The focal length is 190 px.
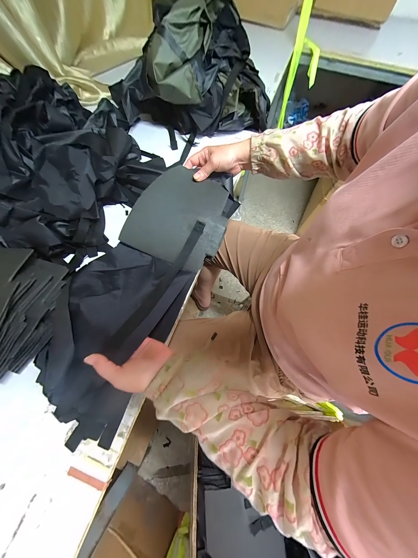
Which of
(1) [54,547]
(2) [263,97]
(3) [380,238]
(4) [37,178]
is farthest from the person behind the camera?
(2) [263,97]

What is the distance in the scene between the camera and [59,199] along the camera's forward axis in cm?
43.6

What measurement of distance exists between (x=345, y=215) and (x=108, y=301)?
0.376 meters

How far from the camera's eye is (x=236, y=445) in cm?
21.1

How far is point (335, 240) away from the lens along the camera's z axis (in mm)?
236

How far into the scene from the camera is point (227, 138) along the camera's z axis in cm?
65.7

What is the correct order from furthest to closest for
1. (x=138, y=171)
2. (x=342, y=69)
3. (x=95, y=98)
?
(x=342, y=69) > (x=95, y=98) > (x=138, y=171)

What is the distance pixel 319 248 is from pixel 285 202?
4.908ft

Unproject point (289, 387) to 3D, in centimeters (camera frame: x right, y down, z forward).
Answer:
(16.6, 22.3, 38.2)

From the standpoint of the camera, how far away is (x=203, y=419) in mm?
227

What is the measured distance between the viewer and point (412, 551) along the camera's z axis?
0.118m

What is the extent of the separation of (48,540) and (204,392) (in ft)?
0.992

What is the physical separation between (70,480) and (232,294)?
3.316 ft

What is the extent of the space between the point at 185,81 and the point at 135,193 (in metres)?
0.335

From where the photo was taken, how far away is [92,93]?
666 millimetres

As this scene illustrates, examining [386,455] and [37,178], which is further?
[37,178]

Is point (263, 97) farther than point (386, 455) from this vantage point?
Yes

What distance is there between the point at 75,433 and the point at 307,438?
347mm

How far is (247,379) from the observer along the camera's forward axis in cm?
40.0

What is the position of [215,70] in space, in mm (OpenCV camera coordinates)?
(18, -602, 538)

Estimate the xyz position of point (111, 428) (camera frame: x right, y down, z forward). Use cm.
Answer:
(-16.1, 24.5, 30.6)

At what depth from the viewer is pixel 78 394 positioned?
298mm

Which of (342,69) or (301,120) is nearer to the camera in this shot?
(342,69)
